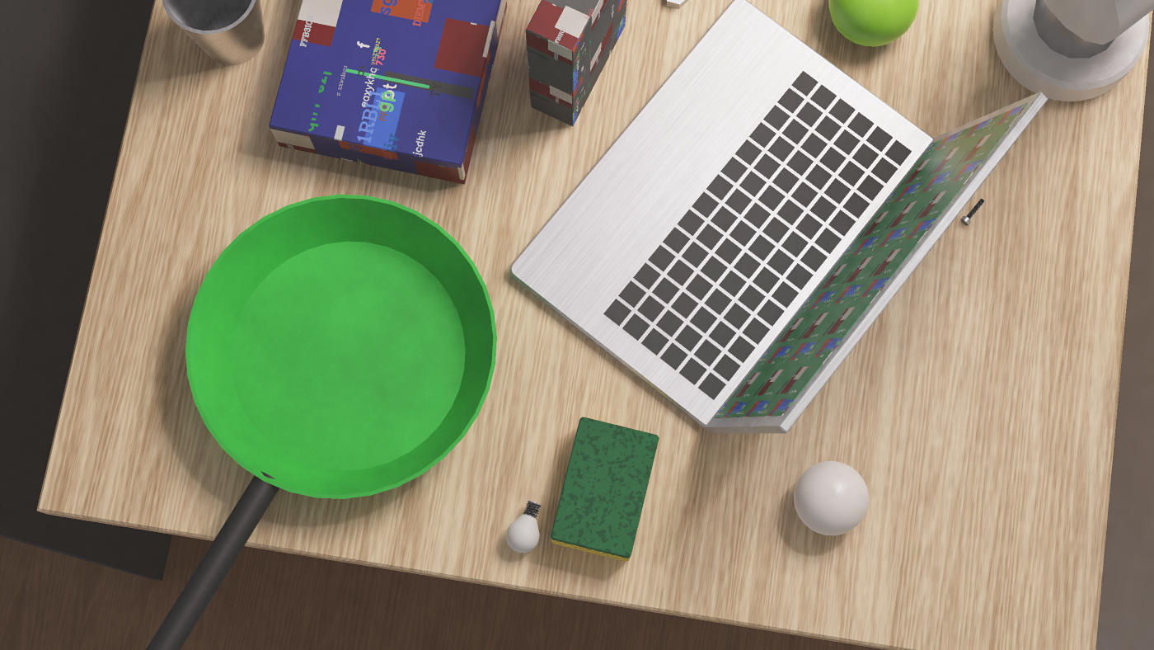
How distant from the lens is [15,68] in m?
1.443

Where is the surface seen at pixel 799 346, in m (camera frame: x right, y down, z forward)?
(0.164, 0.016, 1.232)

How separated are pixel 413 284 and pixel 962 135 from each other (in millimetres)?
445

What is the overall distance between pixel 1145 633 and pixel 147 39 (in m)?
0.963

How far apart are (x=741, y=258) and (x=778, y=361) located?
0.117m

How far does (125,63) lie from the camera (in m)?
1.734

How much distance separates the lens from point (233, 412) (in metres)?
1.302

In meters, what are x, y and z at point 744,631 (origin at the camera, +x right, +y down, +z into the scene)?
(0.221, 0.404, 2.198)

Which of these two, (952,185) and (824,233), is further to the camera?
(824,233)

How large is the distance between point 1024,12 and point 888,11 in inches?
4.68

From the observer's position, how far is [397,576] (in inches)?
87.10

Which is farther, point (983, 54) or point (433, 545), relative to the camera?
point (983, 54)

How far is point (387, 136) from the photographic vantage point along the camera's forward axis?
1.314 m

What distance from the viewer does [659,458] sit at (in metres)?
1.311

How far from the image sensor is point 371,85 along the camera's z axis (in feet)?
4.343

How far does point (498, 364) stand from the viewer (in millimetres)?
1327
